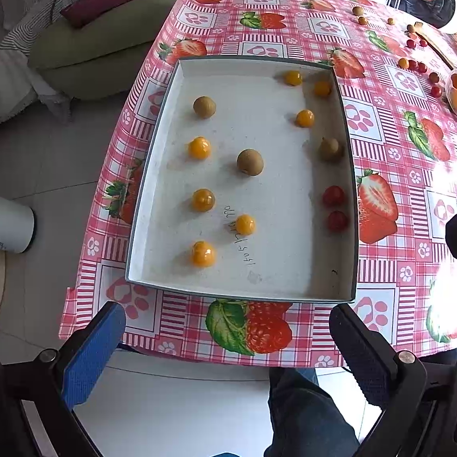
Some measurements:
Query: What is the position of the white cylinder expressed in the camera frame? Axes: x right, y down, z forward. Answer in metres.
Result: -0.917, -0.005, 0.776
